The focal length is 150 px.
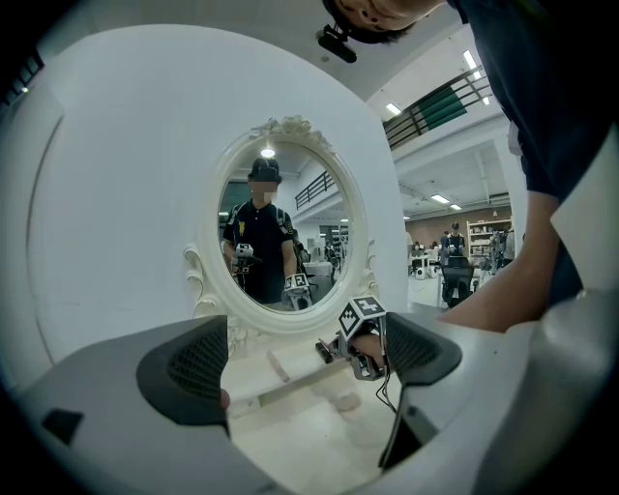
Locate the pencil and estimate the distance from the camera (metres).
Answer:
(279, 367), 0.312 metres

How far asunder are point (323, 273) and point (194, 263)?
407 millimetres

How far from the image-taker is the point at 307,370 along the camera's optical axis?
0.994 ft

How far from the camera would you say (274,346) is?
37.7 cm

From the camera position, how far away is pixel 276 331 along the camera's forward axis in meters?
0.369

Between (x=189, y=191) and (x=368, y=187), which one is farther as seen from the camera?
(x=368, y=187)

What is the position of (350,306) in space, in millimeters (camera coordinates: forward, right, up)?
(283, 88, -130)

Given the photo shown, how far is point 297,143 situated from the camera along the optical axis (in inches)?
17.95

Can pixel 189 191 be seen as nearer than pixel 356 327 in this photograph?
No

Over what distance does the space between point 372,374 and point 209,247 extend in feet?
1.503

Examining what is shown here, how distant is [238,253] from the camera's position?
38.8 centimetres

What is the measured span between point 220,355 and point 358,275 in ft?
1.744

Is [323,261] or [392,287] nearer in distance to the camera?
[323,261]

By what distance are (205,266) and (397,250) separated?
0.861 m

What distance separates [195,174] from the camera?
332mm

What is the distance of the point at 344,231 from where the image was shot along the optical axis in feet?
1.915

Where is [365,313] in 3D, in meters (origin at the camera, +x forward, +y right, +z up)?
(0.253, 0.109, -0.133)

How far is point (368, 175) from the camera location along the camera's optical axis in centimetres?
66.7
